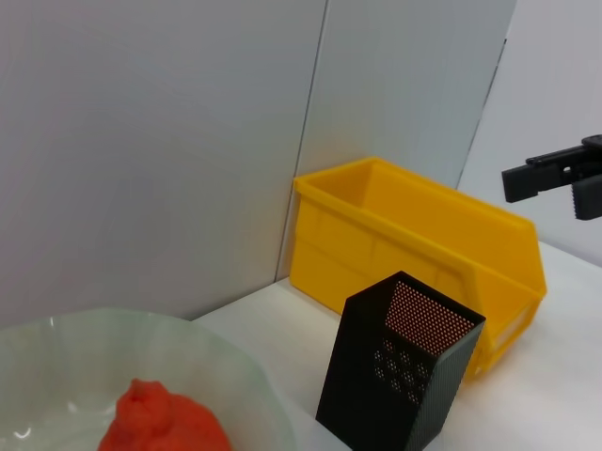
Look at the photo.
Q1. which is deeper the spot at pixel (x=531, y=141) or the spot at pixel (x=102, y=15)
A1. The spot at pixel (x=531, y=141).

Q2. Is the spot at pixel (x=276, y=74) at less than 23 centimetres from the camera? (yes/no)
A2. No.

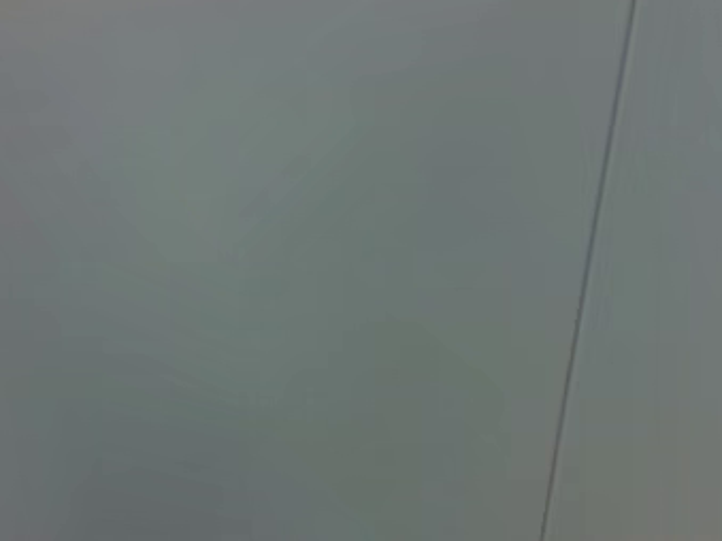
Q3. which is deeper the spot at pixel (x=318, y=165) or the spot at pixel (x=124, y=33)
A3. The spot at pixel (x=318, y=165).

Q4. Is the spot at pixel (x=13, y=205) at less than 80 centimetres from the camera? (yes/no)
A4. Yes.

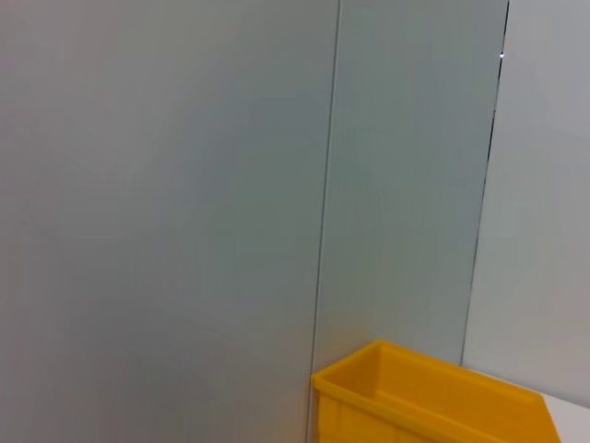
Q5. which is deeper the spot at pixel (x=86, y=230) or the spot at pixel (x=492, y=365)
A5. The spot at pixel (x=492, y=365).

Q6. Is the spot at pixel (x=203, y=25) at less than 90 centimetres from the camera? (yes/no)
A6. Yes.

